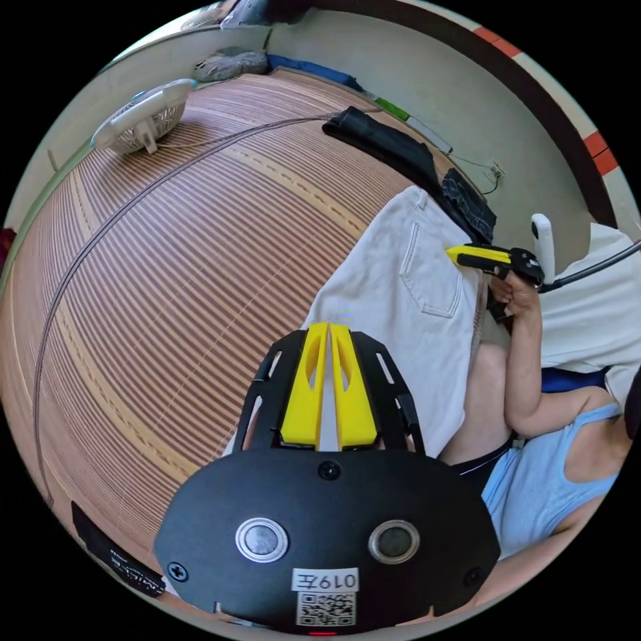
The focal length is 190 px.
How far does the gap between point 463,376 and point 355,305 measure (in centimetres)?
26.1

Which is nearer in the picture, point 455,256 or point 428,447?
point 428,447

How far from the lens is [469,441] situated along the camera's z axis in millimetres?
363

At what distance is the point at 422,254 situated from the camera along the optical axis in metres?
0.304

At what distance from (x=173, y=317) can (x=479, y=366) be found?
0.614 m

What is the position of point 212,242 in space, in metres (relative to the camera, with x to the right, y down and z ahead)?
(-0.156, -0.117, 0.223)

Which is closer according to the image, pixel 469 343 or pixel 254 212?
pixel 254 212

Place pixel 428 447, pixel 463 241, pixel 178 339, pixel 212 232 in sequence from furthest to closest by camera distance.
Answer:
pixel 463 241 → pixel 428 447 → pixel 212 232 → pixel 178 339

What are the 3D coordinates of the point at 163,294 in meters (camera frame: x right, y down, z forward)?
(-0.207, -0.039, 0.190)

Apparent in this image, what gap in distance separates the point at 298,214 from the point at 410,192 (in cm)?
25.0

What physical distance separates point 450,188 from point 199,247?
668mm

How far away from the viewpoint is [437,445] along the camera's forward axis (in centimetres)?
25.9

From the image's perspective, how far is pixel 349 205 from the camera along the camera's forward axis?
1.001 feet

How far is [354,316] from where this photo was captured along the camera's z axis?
248 mm

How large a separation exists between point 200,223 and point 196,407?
0.832 ft

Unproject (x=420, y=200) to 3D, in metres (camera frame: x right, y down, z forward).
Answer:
(0.206, -0.265, 0.319)

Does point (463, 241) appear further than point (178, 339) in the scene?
Yes

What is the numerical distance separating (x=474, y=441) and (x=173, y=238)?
78.8 centimetres

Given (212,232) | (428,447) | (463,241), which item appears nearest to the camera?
(212,232)

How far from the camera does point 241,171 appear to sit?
254mm

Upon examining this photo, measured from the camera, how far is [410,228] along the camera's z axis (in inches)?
11.85

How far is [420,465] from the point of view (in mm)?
46

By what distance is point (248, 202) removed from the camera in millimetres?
249
